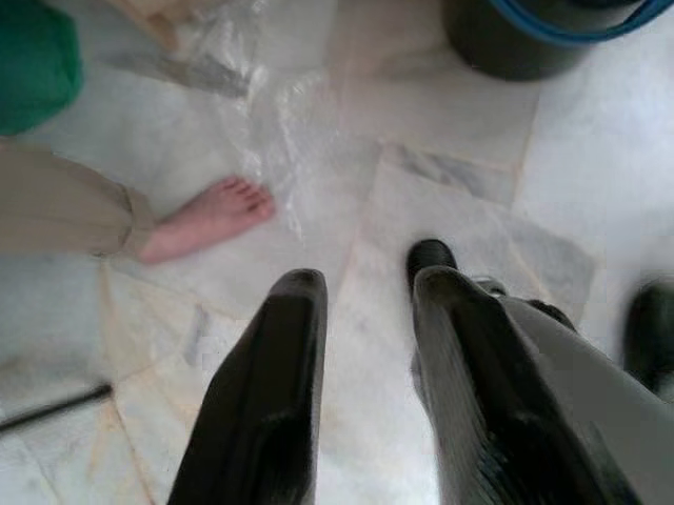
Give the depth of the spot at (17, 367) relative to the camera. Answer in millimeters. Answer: 774 millimeters.
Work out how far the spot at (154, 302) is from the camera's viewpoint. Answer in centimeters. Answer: 70.7 centimeters.
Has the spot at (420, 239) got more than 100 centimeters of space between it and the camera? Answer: No.
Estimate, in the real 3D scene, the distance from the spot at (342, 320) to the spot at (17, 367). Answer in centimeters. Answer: 61.2 centimeters.
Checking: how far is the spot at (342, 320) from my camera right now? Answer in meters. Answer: 0.641 meters.
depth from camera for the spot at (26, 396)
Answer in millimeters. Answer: 764 millimeters.
